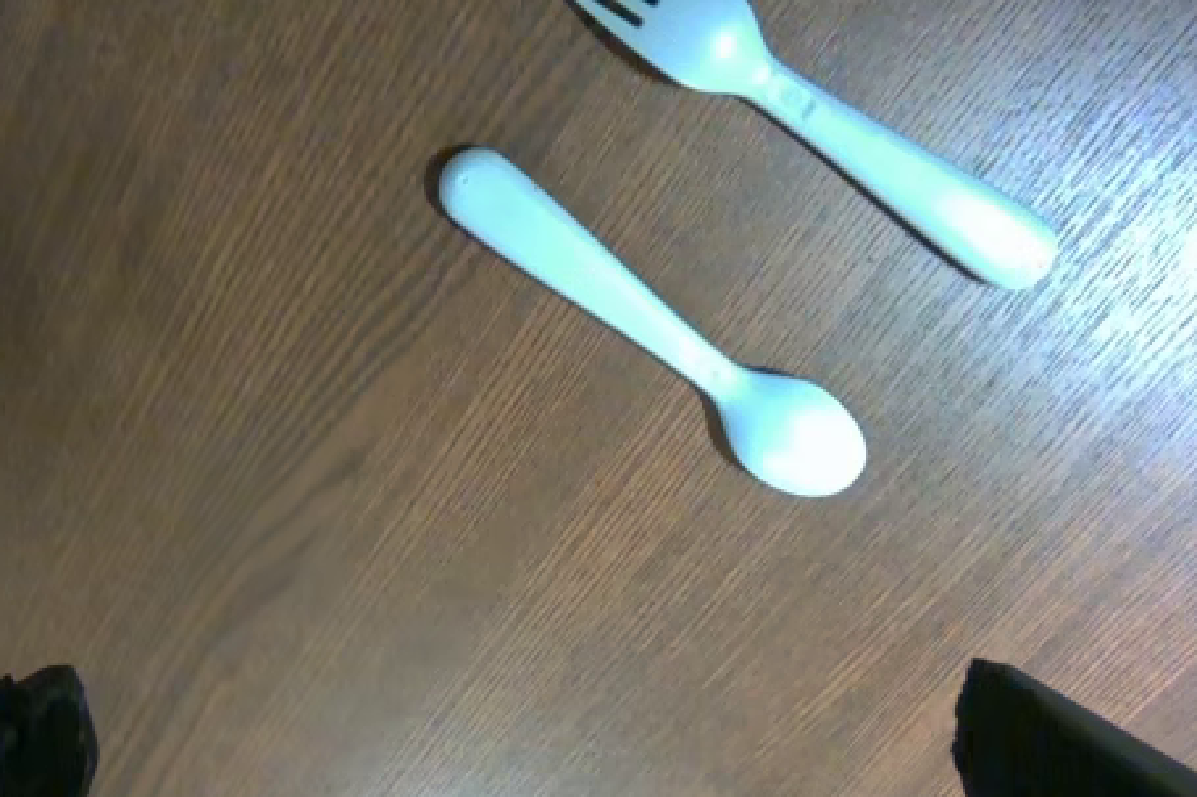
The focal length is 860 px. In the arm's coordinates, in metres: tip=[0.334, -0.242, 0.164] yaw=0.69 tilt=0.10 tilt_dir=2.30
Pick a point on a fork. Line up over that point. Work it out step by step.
Fork: pixel (814, 111)
Spot straight below the gripper: (508, 331)
Error right in the picture: about 0.082 m
Error up in the picture: about 0.063 m
Picture right, in the arm's axes = (cos(yaw), sin(yaw)) = (cos(0.69), sin(0.69)) = (0.771, 0.637)
Picture up, in the arm's axes = (-sin(yaw), cos(yaw)) = (-0.637, 0.771)
Move = error right * picture right + error up * picture up = 0.082 * (0.771, 0.637) + 0.063 * (-0.637, 0.771) = (0.023, 0.101) m
Target = tip + move = (0.334, -0.242) + (0.023, 0.101) = (0.357, -0.141) m
Length of the move = sqrt(0.023^2 + 0.101^2) = 0.104 m
Already lined up (within 0.02 m)? 0.104 >= 0.02, so no
